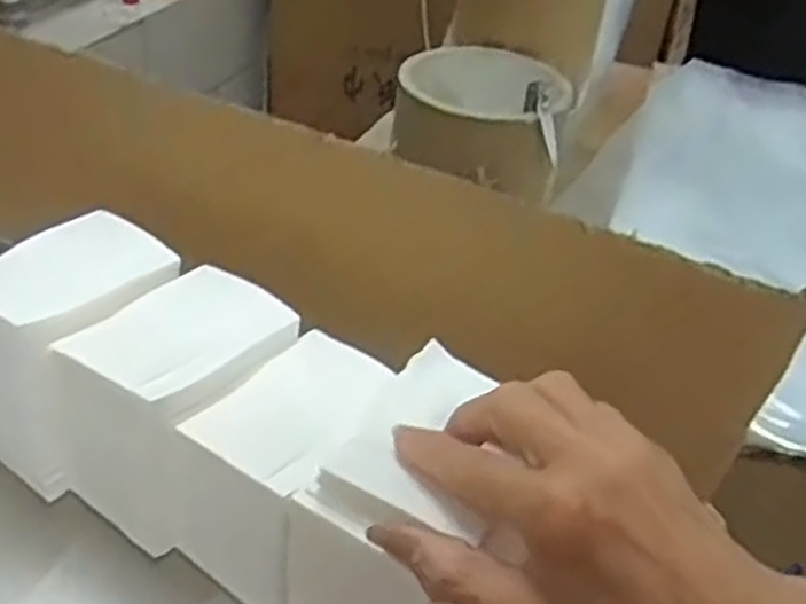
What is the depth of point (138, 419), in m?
0.42
